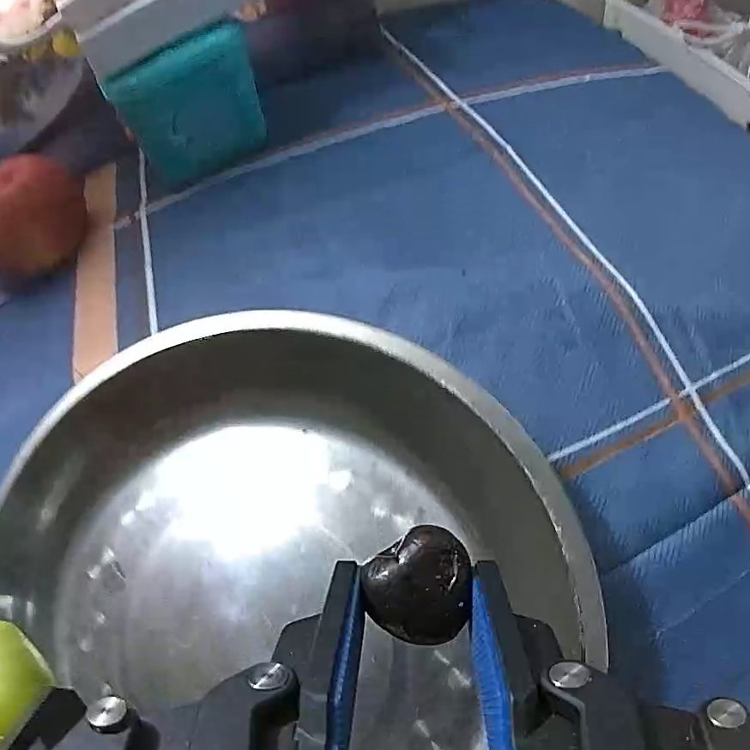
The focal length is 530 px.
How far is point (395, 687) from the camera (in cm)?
16.7
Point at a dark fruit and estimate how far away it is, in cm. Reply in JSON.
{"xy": [419, 595], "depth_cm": 11.0}
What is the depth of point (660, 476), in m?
0.19
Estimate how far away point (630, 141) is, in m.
0.26
